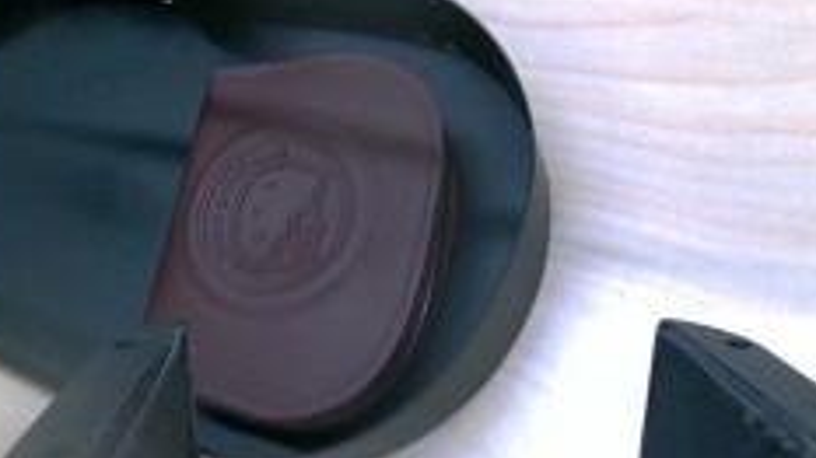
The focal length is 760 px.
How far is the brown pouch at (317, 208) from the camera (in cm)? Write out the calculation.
True size: about 11.0 cm
Endpoints: (257, 428), (359, 57)
Size in the image = sqrt((359 - 257)^2 + (428 - 57)^2) = 385 px
Depth = focal length * true size / size in the image = 760 * 11.0 / 385 = 21.7 cm
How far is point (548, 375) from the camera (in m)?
0.204
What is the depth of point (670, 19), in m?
0.220
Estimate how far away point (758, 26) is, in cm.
20.9
